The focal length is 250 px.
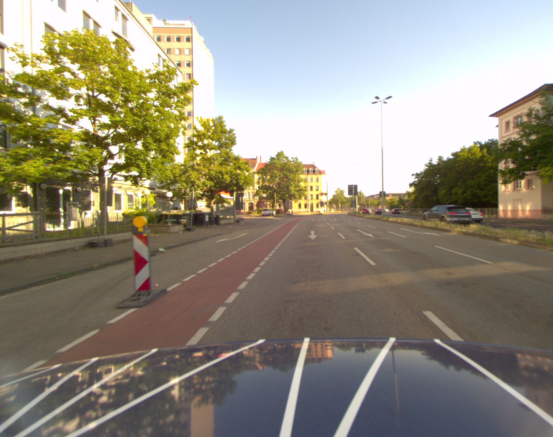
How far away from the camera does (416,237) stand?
1240 cm

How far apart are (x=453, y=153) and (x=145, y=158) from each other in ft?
143

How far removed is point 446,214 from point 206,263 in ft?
55.4

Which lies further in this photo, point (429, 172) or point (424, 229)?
point (429, 172)

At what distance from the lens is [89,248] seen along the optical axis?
1129 centimetres

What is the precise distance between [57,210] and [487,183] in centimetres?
4522

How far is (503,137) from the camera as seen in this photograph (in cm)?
2677

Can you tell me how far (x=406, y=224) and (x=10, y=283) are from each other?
2142 cm

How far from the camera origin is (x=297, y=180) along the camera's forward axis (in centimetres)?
6683

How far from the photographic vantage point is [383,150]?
28.5m

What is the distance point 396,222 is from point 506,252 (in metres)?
14.6

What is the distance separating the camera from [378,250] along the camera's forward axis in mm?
9243

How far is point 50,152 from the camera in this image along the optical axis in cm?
1484

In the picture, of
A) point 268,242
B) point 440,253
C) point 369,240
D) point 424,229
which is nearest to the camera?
point 440,253

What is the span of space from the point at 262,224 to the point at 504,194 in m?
28.9

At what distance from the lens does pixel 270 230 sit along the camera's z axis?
19979 mm

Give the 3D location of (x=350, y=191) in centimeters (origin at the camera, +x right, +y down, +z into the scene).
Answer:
(1888, -685, 6169)

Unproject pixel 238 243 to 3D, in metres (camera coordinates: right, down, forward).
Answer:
(-1.83, 1.27, 13.43)

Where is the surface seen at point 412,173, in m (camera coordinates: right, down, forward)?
(30.33, -9.90, 52.37)

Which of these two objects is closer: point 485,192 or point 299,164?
point 485,192

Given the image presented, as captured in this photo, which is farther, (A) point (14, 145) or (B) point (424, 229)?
(B) point (424, 229)

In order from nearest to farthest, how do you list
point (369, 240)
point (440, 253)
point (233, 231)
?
point (440, 253), point (369, 240), point (233, 231)

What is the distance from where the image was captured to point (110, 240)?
42.2 feet
